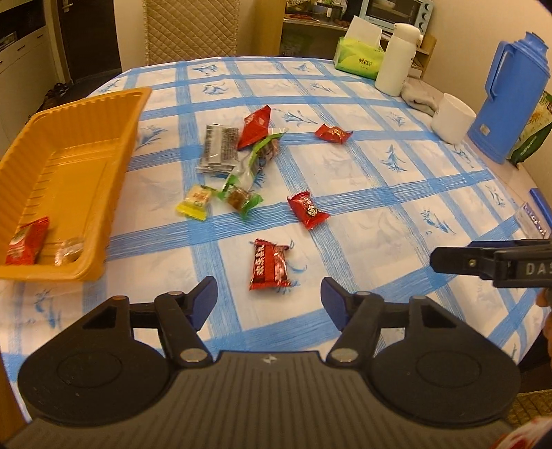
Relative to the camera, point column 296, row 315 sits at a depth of 20cm.
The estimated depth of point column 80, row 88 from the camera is 197cm.
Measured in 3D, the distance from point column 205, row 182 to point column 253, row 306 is 15cm.
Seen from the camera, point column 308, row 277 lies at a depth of 22cm.
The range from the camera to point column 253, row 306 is 20cm.
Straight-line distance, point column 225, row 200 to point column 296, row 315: 14cm.
